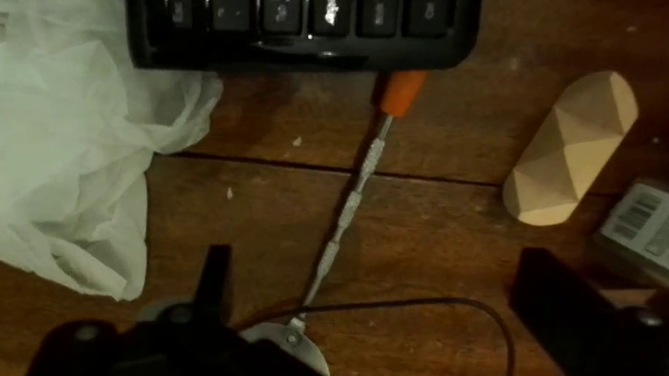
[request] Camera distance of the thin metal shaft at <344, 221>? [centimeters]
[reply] Depth: 25.7 cm.
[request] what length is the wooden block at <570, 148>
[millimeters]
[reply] around 75 mm
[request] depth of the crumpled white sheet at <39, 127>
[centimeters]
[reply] Roughly 21.6 cm.
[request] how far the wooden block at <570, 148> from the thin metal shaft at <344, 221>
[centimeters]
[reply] It comes to 10.5 cm.
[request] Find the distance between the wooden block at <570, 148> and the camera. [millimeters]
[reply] The wooden block at <570, 148> sits about 237 mm away.
